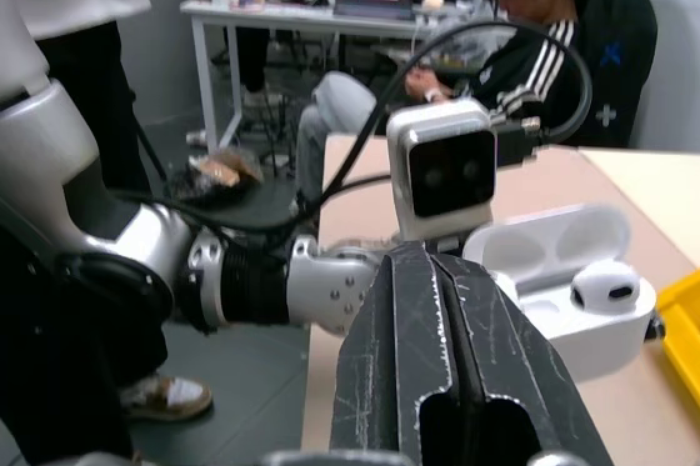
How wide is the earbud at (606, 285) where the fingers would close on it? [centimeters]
2 cm.
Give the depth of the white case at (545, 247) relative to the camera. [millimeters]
156 mm.
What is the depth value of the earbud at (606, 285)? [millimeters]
145 mm.
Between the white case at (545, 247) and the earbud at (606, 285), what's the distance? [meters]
0.02 m.
